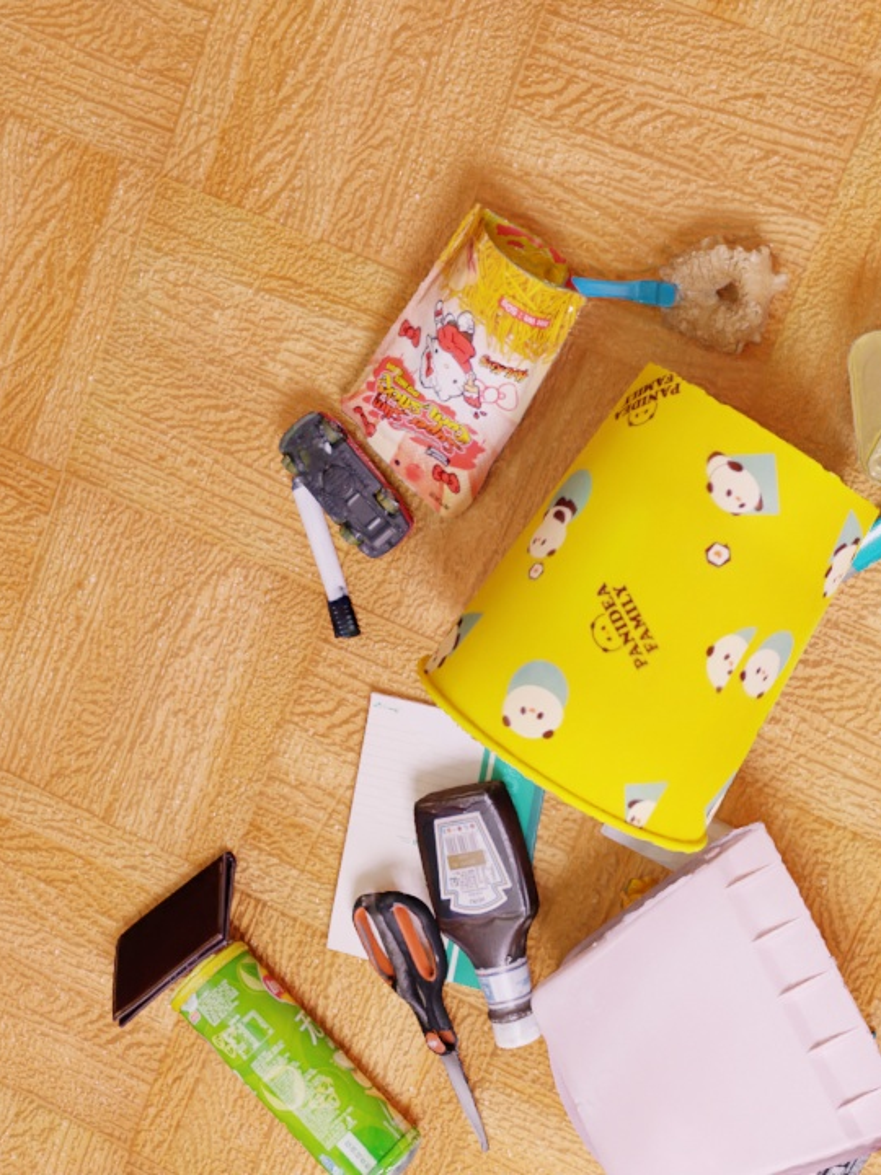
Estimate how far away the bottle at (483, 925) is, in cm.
111.8
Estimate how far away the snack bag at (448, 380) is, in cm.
108.1
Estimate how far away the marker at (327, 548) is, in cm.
114.9
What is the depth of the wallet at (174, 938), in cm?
116.8
